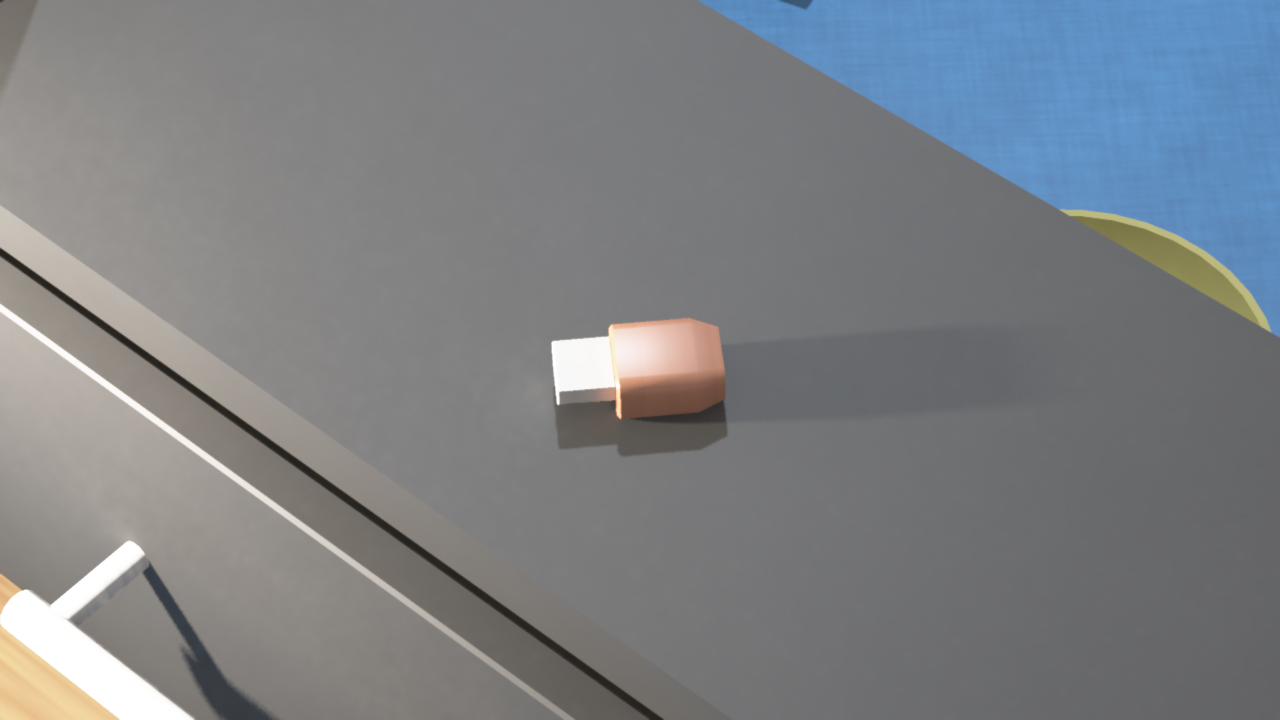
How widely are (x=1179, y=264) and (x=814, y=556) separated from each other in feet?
1.56

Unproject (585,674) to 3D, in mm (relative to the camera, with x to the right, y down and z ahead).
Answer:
(-11, 66, 671)

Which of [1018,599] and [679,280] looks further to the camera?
[679,280]

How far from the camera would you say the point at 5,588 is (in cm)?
104.1

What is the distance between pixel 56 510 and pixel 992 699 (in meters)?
0.27

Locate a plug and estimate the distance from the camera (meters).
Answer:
(644, 368), 0.684 meters

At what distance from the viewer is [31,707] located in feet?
3.31

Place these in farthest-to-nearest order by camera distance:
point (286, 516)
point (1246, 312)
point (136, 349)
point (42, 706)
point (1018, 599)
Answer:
1. point (1246, 312)
2. point (42, 706)
3. point (136, 349)
4. point (286, 516)
5. point (1018, 599)

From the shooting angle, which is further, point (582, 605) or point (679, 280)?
point (679, 280)

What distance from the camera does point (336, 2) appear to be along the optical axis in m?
0.78

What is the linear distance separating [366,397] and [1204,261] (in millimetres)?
484

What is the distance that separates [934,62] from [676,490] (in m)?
0.57

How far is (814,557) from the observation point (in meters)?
0.67

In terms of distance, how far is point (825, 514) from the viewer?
673mm

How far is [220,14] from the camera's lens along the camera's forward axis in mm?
774

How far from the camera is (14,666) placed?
3.349 ft

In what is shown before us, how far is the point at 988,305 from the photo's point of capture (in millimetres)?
710

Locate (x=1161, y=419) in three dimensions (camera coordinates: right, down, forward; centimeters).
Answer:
(11.3, 1.3, 68.8)
